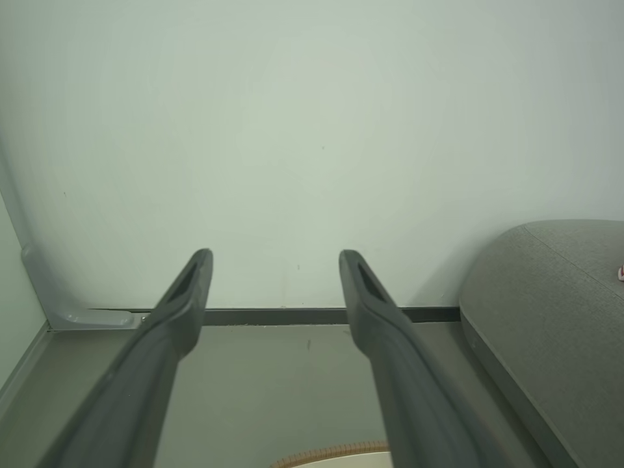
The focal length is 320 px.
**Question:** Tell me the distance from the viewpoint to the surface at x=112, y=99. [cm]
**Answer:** Relative to the camera, the surface at x=112, y=99 sits at a depth of 45.2 centimeters.

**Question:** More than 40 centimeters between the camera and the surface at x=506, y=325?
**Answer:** Yes.

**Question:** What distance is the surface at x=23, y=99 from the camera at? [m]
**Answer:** The estimated depth of the surface at x=23, y=99 from the camera is 0.422 meters.

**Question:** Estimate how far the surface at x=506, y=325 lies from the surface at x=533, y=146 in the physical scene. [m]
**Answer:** As the crow flies, the surface at x=533, y=146 to the surface at x=506, y=325 is 0.332 meters.

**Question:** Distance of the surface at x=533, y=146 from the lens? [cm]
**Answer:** The distance between the lens and the surface at x=533, y=146 is 62.4 centimeters.

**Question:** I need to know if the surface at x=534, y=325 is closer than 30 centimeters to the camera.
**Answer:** No.

